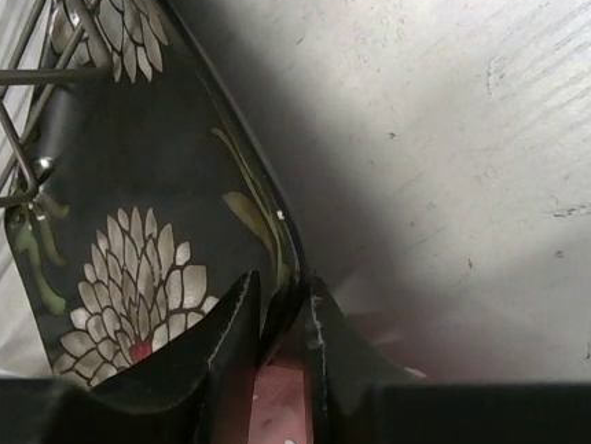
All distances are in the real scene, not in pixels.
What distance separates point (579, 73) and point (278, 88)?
95 mm

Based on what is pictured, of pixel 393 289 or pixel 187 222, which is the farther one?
pixel 187 222

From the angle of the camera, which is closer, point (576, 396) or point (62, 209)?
point (576, 396)

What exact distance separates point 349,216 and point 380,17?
61mm

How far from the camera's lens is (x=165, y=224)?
205mm

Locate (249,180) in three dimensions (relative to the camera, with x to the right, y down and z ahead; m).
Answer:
(-0.014, -0.012, 0.160)

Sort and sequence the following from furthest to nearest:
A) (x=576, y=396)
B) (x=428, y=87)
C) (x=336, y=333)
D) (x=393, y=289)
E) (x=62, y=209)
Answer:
(x=62, y=209) → (x=393, y=289) → (x=428, y=87) → (x=336, y=333) → (x=576, y=396)

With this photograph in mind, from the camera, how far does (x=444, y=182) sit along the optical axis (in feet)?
0.497

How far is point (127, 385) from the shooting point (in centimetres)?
7.5

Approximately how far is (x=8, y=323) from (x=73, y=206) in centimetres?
20.6

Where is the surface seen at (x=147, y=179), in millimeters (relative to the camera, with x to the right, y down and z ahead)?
(-56, -16, 207)

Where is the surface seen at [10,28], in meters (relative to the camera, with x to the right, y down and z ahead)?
(-0.156, -0.106, 0.296)

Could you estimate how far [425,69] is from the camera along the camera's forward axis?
0.149 meters

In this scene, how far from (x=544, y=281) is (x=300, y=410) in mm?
101

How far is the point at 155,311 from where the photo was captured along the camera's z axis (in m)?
0.221

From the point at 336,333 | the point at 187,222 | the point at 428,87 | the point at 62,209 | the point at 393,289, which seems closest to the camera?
the point at 336,333

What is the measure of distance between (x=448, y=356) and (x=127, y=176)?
0.458ft

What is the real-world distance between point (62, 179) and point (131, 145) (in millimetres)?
60

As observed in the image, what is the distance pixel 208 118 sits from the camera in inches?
6.78

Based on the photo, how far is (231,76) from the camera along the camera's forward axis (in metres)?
0.198

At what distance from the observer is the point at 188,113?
0.590ft

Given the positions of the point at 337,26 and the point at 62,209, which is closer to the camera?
the point at 337,26

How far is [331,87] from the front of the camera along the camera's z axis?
0.170 meters
